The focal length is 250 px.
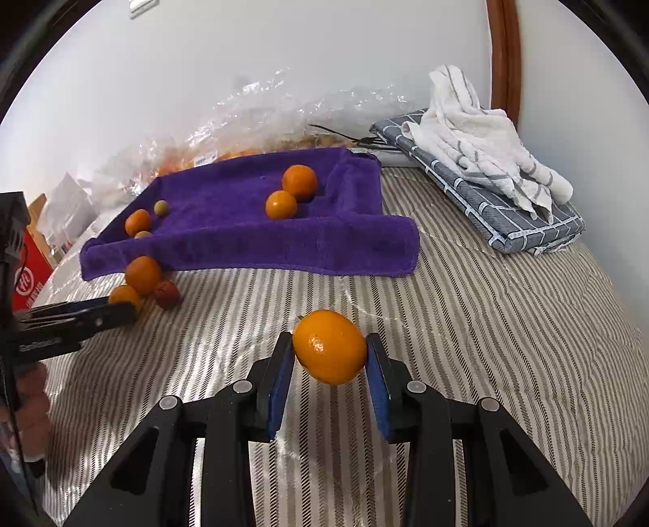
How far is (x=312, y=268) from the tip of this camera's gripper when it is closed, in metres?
0.080

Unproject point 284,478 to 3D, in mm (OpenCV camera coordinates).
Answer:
(-22, 101, 92)

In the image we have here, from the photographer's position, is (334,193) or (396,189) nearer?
(334,193)

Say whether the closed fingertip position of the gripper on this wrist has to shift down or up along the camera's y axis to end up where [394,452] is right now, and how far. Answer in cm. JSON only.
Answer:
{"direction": "down", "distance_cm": 5.2}

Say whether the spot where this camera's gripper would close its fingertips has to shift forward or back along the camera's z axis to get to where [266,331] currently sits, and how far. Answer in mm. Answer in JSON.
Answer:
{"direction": "forward", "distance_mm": 30}

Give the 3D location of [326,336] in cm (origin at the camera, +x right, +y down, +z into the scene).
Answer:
(-0.1, 2.5, 10.0)

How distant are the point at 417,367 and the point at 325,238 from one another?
110mm

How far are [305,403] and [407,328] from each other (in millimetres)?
78

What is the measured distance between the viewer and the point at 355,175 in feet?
0.788

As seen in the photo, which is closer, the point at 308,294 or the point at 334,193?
the point at 308,294

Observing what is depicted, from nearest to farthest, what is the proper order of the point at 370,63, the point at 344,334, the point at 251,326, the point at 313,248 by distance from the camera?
the point at 344,334
the point at 251,326
the point at 313,248
the point at 370,63

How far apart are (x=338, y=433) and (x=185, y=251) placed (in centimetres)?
19.1

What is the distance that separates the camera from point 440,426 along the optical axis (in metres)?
0.055

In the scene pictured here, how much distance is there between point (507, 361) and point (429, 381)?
58 mm

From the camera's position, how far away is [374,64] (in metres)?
0.341

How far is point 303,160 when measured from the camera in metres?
0.329

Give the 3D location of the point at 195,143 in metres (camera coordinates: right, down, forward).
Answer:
(-0.256, -0.252, 0.378)

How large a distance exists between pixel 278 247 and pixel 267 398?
13.9 centimetres

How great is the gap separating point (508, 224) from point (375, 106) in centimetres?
28.9

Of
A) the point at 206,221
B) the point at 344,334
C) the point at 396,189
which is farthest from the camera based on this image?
the point at 396,189

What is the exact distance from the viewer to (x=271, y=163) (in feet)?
1.100

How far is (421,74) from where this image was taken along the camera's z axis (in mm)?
348

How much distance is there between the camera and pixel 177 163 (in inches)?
15.45

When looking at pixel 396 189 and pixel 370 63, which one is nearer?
pixel 396 189

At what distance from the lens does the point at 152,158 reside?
37.1cm

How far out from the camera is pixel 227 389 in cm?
7.1

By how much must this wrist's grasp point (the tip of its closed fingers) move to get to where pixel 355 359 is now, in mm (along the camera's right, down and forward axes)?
(10, -2, -29)
